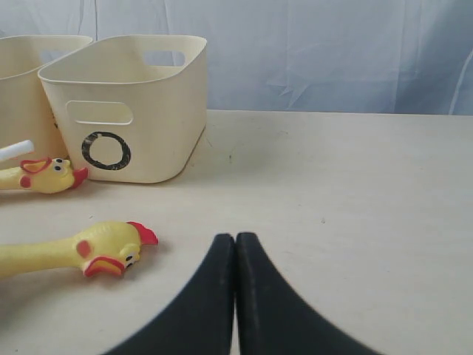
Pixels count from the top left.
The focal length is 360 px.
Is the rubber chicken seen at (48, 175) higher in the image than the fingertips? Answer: yes
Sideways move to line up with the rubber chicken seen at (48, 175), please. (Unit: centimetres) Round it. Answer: left 22
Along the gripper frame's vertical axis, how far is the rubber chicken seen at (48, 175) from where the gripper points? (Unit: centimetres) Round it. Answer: down 10
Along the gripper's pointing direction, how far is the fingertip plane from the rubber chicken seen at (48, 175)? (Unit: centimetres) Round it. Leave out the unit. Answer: 32
